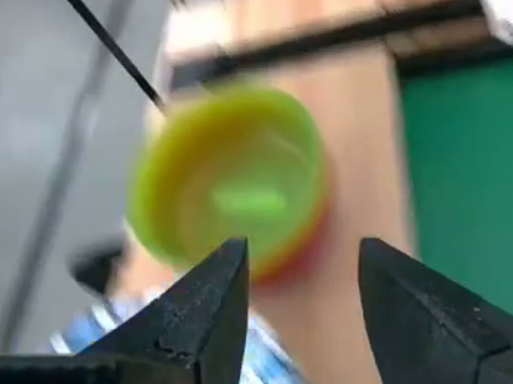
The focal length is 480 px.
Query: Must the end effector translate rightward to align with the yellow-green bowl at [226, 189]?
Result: nope
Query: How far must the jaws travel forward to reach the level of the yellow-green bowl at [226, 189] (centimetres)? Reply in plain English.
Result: To be level with the yellow-green bowl at [226, 189], the gripper must still advance 18.8 centimetres.
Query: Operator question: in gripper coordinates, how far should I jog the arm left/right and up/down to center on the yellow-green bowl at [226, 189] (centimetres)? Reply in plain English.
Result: To line the gripper up with the yellow-green bowl at [226, 189] in its own frame, it should move 3.3 centimetres to the left and 5.8 centimetres down.
